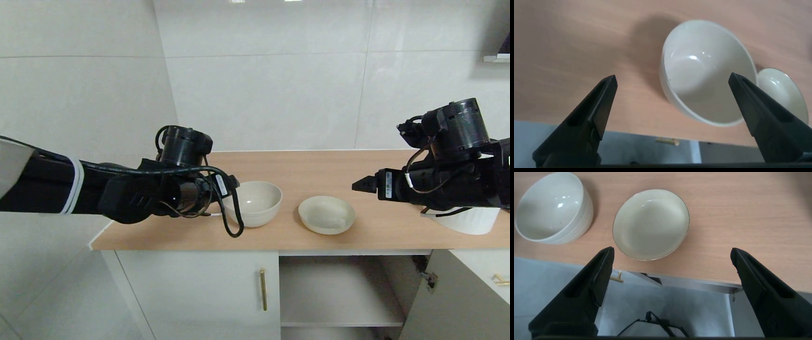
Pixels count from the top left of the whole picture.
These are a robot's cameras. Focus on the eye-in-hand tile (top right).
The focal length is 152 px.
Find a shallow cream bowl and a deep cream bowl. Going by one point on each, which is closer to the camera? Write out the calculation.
Shallow cream bowl: pixel (781, 93), depth ~ 31.2 cm
Deep cream bowl: pixel (707, 72), depth ~ 25.3 cm
Comparison: 25.3 < 31.2
Answer: deep cream bowl
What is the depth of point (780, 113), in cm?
8.1
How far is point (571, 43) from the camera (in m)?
0.188
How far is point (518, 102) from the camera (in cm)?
15.0
